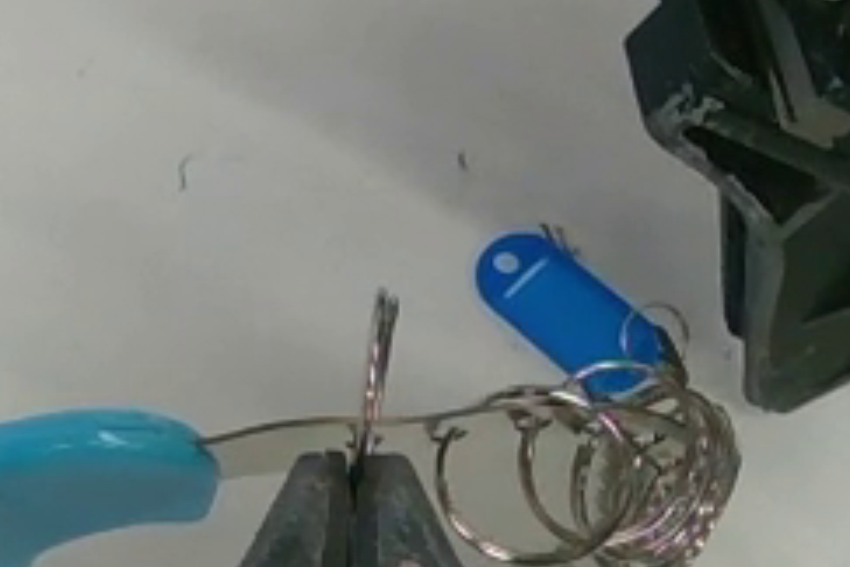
How long is the blue-tagged key at pixel (536, 281) from one end to the other? Measure in inches. Tell me briefly.
The estimated length of the blue-tagged key at pixel (536, 281) is 1.6 inches.
Jaw opening for the blue-tagged key at pixel (536, 281)? Measure in inches. Tell me briefly.
The width across the blue-tagged key at pixel (536, 281) works out to 0.9 inches.
